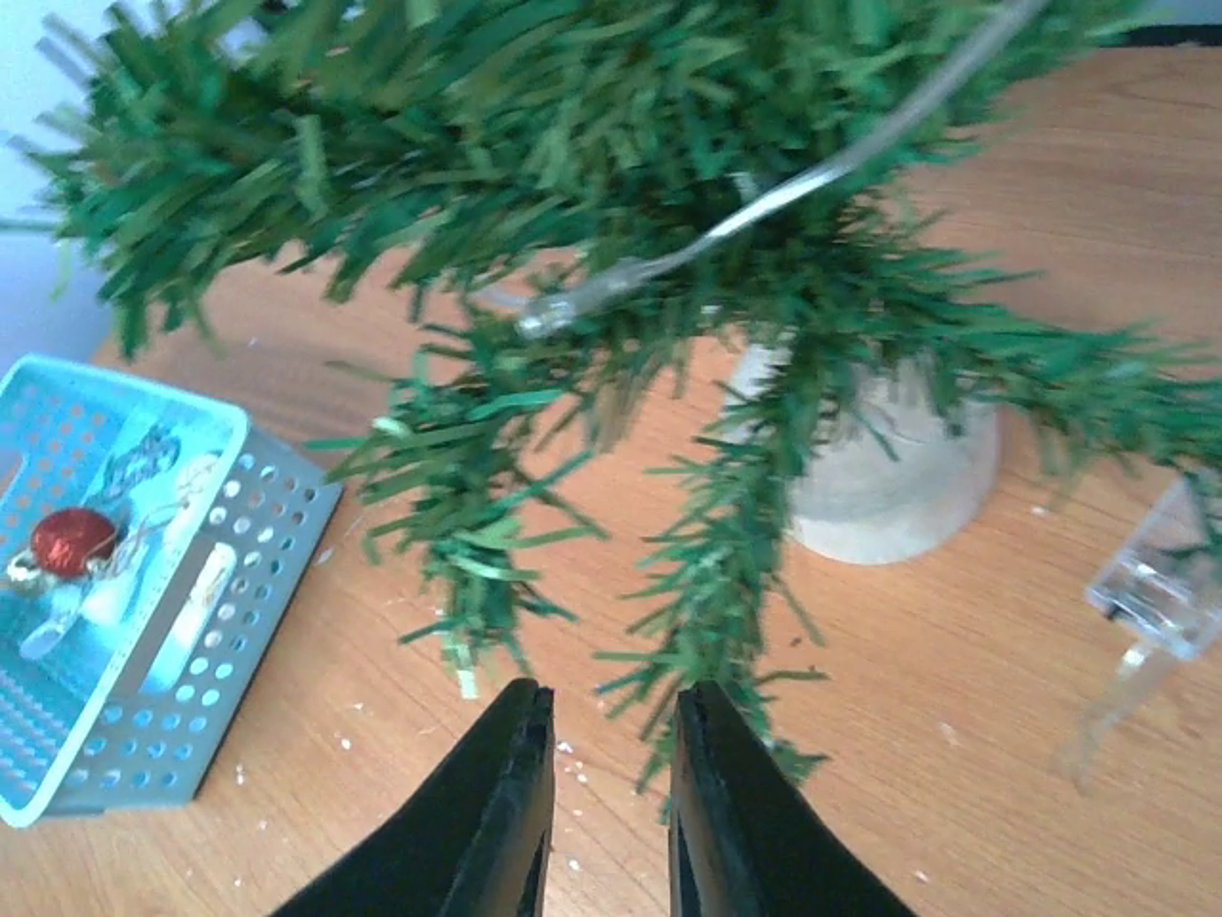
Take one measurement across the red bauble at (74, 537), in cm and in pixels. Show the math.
True size ~ 4.6 cm
Endpoints: (74, 509), (74, 577)
Apparent size = 577 - 509 = 68 px
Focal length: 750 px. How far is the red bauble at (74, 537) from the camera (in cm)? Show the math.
Distance from the camera = focal length * true size / apparent size = 750 * 4.6 / 68 = 50.7 cm
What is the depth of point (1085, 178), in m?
0.309
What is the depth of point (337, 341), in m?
0.511
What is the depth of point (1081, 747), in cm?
23.4
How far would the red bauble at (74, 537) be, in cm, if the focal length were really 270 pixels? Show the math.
Distance from the camera = focal length * true size / apparent size = 270 * 4.6 / 68 = 18.3 cm
